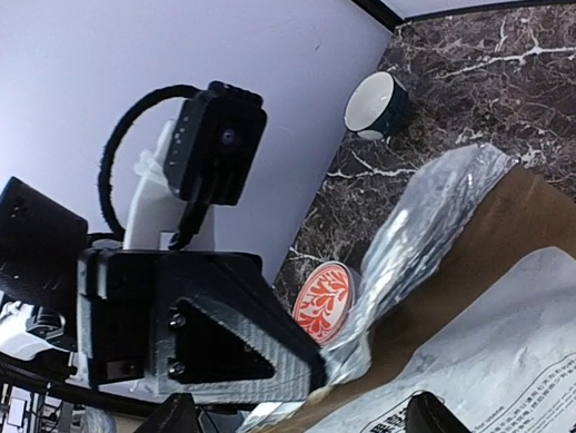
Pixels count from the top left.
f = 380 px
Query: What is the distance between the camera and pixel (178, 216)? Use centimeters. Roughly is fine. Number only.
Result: 18
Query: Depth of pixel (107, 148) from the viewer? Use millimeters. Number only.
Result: 173
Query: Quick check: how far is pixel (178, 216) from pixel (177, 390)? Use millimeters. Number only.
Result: 81
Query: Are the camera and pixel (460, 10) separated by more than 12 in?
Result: yes
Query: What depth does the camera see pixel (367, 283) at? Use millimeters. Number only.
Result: 99
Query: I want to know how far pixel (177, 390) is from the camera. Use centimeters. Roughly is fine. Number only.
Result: 14
